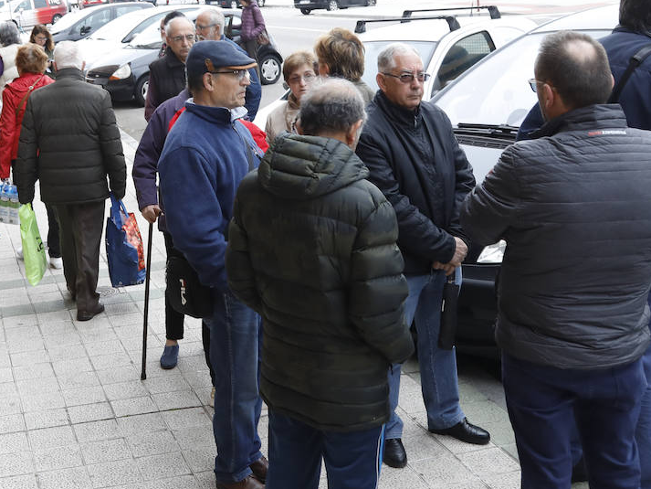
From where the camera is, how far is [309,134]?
2911 millimetres

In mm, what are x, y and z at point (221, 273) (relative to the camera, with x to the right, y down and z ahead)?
(-426, 120, 3642)

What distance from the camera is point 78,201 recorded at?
626 centimetres

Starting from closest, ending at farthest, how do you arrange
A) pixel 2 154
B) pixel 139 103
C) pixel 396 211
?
pixel 396 211 < pixel 2 154 < pixel 139 103

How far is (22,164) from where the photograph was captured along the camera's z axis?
246 inches

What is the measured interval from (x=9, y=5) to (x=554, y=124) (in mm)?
51956

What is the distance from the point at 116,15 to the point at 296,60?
21314 mm

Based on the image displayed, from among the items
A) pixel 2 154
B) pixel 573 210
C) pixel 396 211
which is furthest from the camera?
pixel 2 154

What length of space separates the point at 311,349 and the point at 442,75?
5543mm

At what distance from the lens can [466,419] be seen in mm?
4416

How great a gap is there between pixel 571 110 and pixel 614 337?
74 centimetres

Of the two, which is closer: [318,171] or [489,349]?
[318,171]

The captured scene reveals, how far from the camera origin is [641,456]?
11.6ft

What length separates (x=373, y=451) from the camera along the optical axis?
294 cm

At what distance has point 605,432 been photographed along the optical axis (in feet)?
9.34

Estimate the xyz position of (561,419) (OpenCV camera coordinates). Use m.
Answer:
(0.77, 0.57, 2.87)

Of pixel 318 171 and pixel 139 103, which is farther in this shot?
pixel 139 103

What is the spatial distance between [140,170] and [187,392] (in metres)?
1.31

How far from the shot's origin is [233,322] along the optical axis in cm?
379

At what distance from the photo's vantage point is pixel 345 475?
9.54ft

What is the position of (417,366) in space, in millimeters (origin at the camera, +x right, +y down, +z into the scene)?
(564, 742, 5377)

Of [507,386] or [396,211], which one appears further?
[396,211]

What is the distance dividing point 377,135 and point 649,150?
1375 mm
